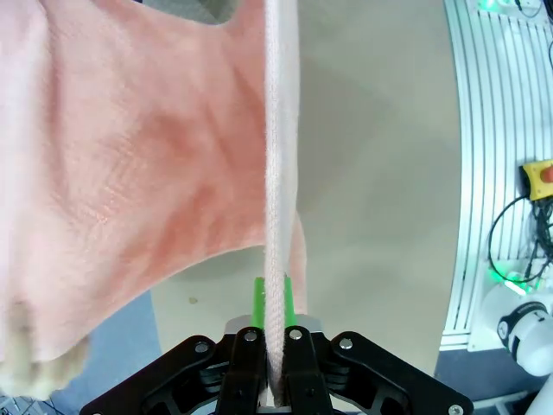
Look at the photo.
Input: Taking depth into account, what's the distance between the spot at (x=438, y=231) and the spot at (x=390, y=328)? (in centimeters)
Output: 20.0 cm
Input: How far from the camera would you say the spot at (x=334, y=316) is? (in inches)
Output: 21.7 in
